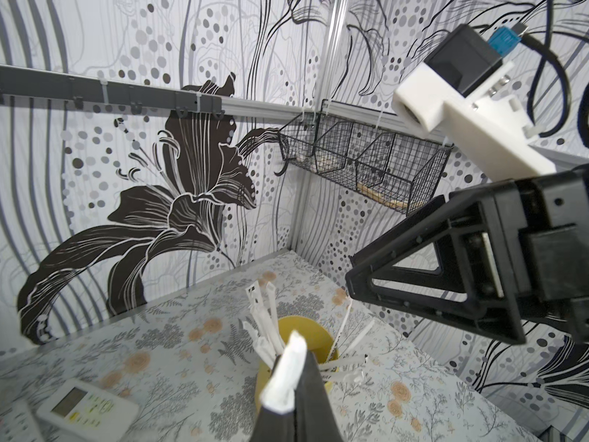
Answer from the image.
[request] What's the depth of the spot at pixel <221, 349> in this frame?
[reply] Roughly 504 mm from the viewpoint.
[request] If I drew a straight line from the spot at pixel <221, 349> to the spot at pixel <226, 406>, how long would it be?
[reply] I get 104 mm.
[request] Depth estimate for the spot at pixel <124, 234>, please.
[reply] That's 497 mm.
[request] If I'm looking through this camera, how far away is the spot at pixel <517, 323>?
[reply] That's 106 mm.
